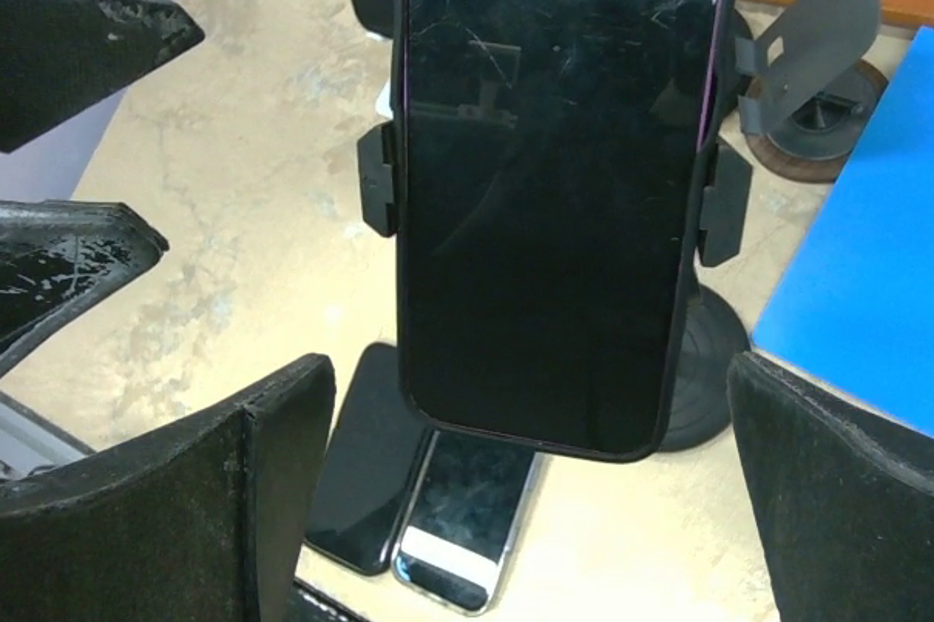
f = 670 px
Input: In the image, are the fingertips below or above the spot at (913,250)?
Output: In the image, the fingertips are below the spot at (913,250).
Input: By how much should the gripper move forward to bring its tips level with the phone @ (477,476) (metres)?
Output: 0.102 metres.
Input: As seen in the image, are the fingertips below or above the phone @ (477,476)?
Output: In the image, the fingertips are above the phone @ (477,476).
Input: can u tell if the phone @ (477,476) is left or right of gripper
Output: Left, no doubt.
